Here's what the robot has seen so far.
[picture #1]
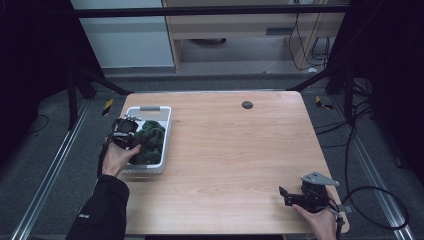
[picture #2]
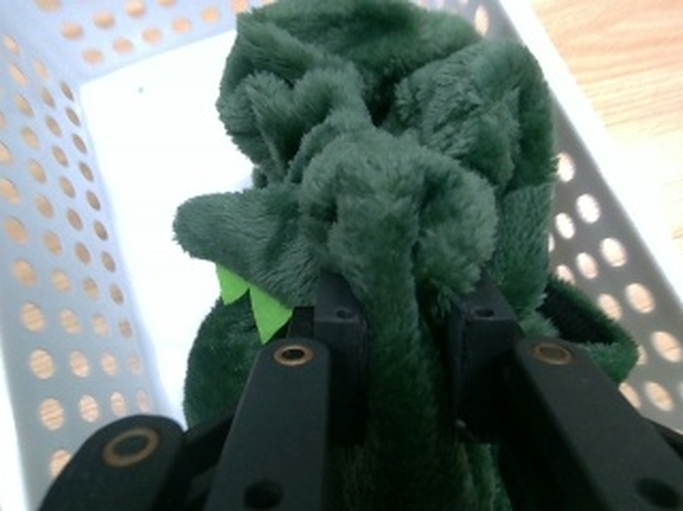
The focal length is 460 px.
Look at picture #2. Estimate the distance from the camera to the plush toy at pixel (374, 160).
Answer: around 3.3 inches
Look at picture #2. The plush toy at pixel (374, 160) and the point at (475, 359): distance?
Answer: around 1.5 inches
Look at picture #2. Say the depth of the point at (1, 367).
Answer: around 4.5 inches
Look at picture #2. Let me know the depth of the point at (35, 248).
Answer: around 5.7 inches
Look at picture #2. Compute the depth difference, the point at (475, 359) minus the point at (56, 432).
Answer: around -1.8 inches
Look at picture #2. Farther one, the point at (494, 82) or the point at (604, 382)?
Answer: the point at (494, 82)
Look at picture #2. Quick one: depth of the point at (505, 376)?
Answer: around 2.9 inches
